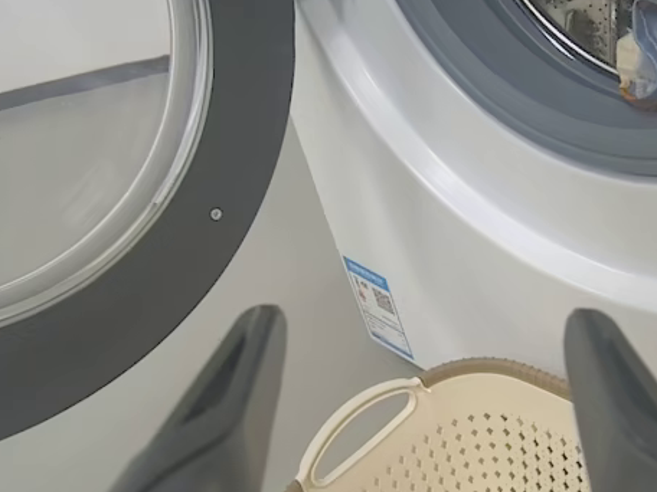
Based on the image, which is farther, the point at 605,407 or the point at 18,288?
the point at 18,288

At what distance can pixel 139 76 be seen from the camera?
0.472 m

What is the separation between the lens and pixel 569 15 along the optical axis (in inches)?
19.78

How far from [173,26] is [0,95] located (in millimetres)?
111

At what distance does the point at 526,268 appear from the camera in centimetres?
46.8

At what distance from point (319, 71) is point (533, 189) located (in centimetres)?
19.9

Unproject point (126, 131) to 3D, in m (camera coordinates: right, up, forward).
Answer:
(-0.132, 0.074, 0.479)

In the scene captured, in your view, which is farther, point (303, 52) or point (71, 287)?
point (303, 52)

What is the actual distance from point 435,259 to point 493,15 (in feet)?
0.624

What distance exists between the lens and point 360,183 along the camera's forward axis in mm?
591

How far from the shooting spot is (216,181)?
51.5 centimetres

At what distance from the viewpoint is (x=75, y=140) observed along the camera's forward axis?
18.47 inches

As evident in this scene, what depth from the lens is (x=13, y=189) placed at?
46.3 centimetres

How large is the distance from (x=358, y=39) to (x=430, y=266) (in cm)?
18.6

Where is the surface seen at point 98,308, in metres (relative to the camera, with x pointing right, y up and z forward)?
(-0.154, -0.043, 0.492)

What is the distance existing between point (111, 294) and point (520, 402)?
0.302 m

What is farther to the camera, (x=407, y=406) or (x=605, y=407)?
(x=407, y=406)

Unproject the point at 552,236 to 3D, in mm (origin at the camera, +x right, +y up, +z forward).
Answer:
(148, 6, 456)

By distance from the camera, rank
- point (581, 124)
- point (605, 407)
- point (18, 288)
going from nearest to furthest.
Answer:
point (605, 407)
point (581, 124)
point (18, 288)

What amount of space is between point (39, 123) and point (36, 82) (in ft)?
0.081

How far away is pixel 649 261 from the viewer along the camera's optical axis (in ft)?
1.310

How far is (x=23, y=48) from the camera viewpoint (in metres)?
0.438

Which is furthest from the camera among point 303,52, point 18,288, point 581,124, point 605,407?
point 303,52
